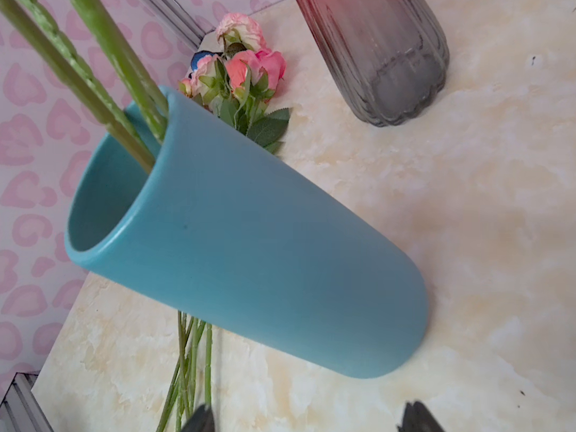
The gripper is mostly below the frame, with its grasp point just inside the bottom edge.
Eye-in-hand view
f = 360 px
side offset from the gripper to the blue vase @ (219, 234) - left: 3.0 cm
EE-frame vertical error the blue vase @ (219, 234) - up: 2.4 cm
